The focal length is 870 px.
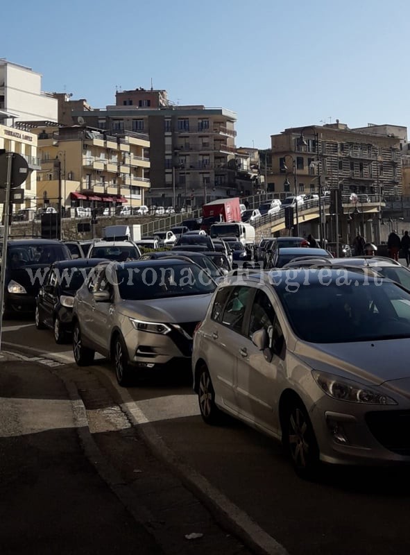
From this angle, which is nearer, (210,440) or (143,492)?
(143,492)

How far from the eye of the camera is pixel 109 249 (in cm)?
2877

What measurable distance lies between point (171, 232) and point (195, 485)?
56.4 m

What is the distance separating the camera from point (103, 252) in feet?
94.3

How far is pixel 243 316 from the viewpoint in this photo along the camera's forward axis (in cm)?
790

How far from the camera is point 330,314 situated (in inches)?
286

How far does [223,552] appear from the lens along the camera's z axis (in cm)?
492

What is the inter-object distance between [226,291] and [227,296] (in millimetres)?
108

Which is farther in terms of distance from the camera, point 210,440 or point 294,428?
point 210,440

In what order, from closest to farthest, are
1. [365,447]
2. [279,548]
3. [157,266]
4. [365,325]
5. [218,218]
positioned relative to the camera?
[279,548] < [365,447] < [365,325] < [157,266] < [218,218]

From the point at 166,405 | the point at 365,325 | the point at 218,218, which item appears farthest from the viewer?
the point at 218,218

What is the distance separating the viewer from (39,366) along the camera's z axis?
1359 centimetres

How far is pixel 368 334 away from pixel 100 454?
2.49 metres

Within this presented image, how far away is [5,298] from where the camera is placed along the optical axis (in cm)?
2152

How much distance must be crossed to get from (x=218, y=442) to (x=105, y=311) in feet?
15.7

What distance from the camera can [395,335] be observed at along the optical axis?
6.97 meters

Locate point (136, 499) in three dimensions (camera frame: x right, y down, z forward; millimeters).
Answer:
(-478, 1547, 6066)

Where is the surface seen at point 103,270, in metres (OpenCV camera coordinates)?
(-1.55, -0.10, 13.34)

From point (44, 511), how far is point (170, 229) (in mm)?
65528

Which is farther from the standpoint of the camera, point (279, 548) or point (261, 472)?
point (261, 472)

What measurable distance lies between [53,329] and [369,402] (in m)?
12.6

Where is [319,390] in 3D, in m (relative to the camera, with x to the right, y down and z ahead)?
(0.81, 0.80, 6.16)

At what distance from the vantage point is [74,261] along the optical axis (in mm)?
18750
